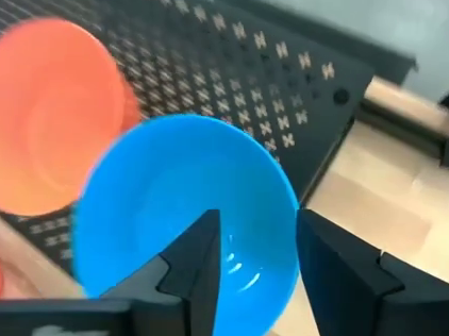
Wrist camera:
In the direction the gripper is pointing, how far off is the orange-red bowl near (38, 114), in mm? approximately 155 millimeters
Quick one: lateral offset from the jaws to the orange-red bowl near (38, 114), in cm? left 15 centimeters
